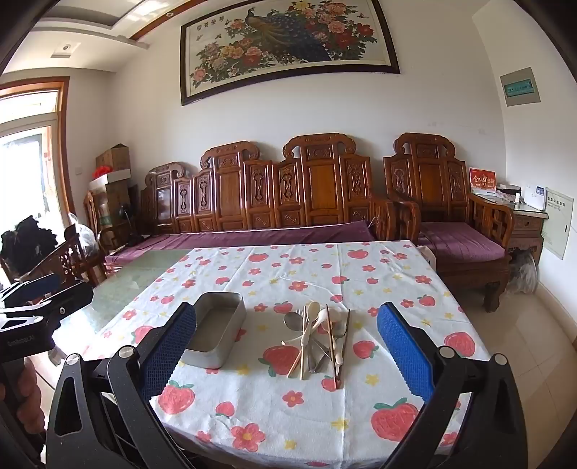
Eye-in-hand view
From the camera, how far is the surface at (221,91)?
Approximately 143.3 cm
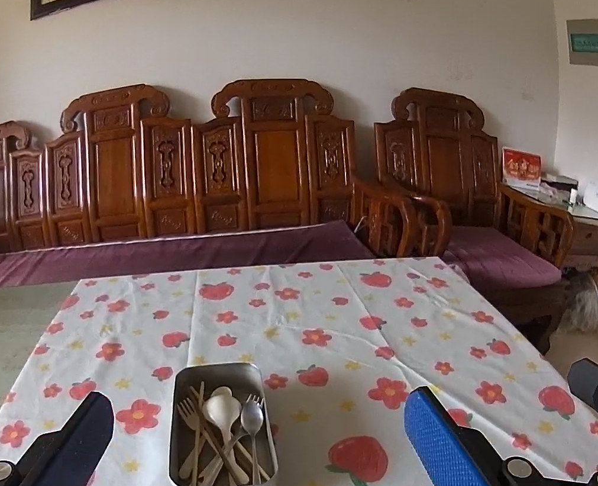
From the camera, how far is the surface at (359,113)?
Approximately 159.2 cm
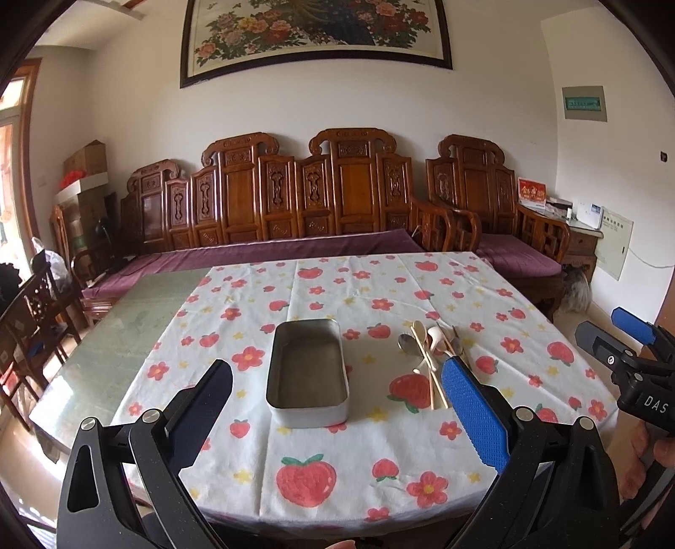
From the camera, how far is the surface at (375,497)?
Approximately 24.6 cm
